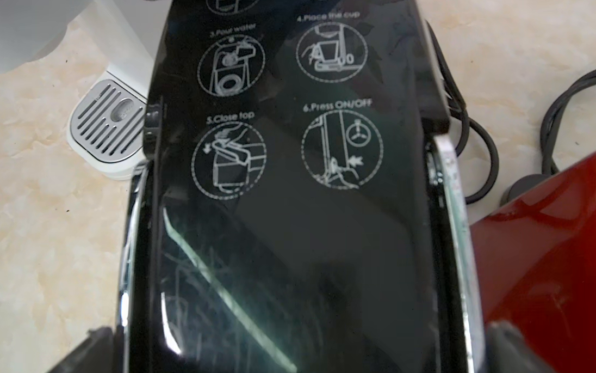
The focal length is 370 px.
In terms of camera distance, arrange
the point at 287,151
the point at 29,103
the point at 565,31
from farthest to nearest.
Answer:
1. the point at 29,103
2. the point at 565,31
3. the point at 287,151

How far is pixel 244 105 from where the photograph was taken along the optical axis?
116mm

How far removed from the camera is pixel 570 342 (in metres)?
0.151

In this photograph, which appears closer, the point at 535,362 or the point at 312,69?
the point at 535,362

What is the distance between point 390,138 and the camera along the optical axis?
0.107m

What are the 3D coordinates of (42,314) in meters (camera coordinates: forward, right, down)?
(0.350, -0.236, 0.108)

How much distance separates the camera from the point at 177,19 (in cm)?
13.2

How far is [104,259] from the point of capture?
1.181ft

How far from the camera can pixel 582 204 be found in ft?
0.550

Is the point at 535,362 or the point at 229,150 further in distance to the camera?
the point at 229,150

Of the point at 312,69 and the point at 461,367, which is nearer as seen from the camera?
the point at 461,367

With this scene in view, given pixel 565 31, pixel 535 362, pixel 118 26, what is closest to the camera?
pixel 535 362

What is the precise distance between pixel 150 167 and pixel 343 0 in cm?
8.6

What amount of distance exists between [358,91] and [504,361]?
0.248 feet

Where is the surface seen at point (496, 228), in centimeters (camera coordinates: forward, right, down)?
(25.1, 13.4, 2.5)

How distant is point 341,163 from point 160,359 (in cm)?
6.7

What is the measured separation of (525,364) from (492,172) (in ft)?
0.921

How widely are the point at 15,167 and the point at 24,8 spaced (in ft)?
0.816

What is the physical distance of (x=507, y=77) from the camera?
36.2 cm

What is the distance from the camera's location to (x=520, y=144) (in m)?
0.340

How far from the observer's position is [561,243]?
6.82 inches

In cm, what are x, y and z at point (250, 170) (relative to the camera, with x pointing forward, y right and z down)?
(10.9, -1.4, -0.5)

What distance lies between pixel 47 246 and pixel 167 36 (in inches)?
13.06
